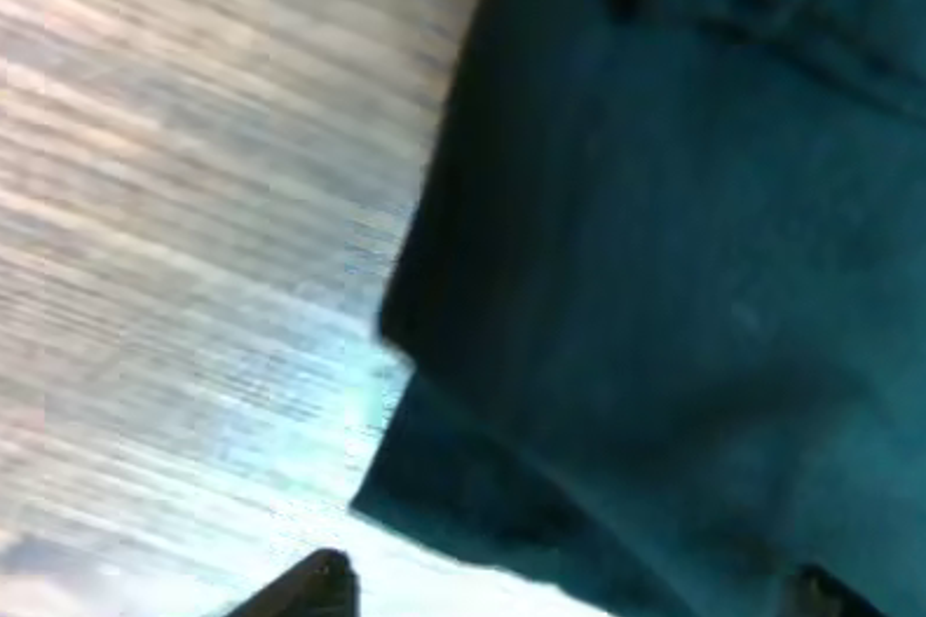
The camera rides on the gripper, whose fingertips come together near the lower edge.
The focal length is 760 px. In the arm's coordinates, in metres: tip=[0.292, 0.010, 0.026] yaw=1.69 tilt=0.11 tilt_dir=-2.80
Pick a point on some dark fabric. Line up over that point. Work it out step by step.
Dark fabric: at (859, 278)
Spot straight below the gripper: (572, 451)
Gap right in the picture ≈ 0.044 m
Gap up in the picture ≈ 0.031 m
Picture right, in the arm's axes = (cos(yaw), sin(yaw)) = (cos(1.69), sin(1.69)) = (-0.119, 0.993)
Picture up, in the arm's axes = (-sin(yaw), cos(yaw)) = (-0.993, -0.119)
Move = gap right · picture right + gap up · picture up = 0.044 · (-0.119, 0.993) + 0.031 · (-0.993, -0.119) = (-0.036, 0.040) m
New position = tip + move = (0.292, 0.010) + (-0.036, 0.040) = (0.256, 0.050) m
Length of the move = √((-0.036)² + 0.040²) = 0.054 m
Lined up to begin with (within 0.02 m)? 0.054 ≥ 0.02, so no
